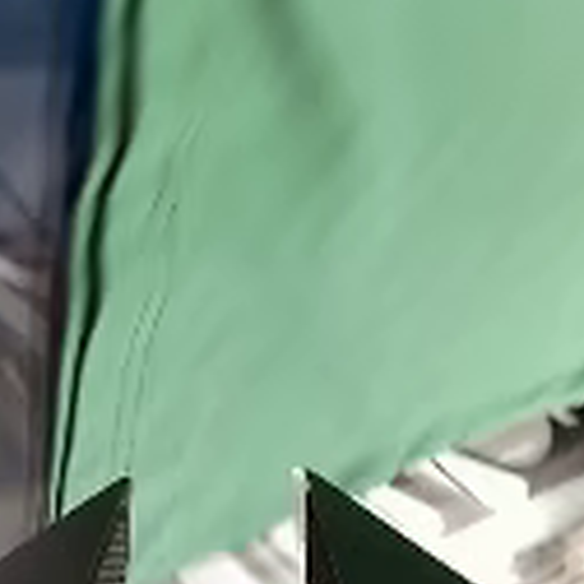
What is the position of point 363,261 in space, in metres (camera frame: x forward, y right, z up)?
(0.359, 0.023, 0.010)

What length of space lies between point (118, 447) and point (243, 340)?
0.05 metres

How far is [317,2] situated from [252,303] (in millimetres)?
93

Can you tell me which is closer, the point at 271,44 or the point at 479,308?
the point at 271,44

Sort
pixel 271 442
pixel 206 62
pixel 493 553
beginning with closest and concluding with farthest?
pixel 206 62
pixel 271 442
pixel 493 553

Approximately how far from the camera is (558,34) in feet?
1.19

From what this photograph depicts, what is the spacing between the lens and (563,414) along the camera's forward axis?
54.8cm

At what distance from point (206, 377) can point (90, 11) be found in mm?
130

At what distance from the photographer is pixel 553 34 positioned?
36.2cm

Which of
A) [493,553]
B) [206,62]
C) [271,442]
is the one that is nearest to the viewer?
[206,62]

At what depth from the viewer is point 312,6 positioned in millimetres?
284

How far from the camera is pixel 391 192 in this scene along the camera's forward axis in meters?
0.35

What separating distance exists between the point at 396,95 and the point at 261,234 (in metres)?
0.06

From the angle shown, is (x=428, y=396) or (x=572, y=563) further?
(x=572, y=563)

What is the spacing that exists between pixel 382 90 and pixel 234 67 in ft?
0.19

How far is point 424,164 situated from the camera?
35.2cm

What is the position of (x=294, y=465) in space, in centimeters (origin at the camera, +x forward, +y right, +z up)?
(40.0, 0.1, -6.3)

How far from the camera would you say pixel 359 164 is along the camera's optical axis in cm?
33.0

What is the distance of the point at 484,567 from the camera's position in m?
0.58

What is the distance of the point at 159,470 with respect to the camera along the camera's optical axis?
34.7 cm

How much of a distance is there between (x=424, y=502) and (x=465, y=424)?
0.142ft

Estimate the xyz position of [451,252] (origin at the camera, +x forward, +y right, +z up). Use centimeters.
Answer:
(39.3, 5.5, 1.4)

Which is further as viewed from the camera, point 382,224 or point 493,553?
point 493,553
